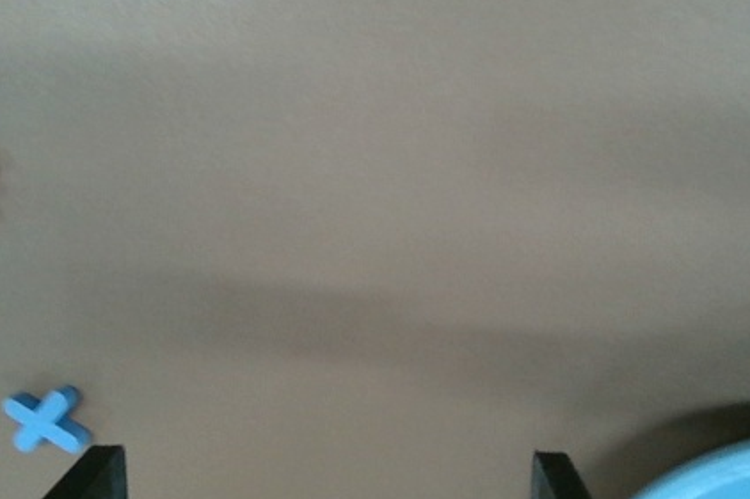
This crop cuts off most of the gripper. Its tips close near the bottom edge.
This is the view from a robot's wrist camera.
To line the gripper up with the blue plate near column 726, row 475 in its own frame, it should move 5.5 inches right and 1.5 inches down.
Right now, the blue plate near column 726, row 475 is 6.6 inches from the gripper tips.
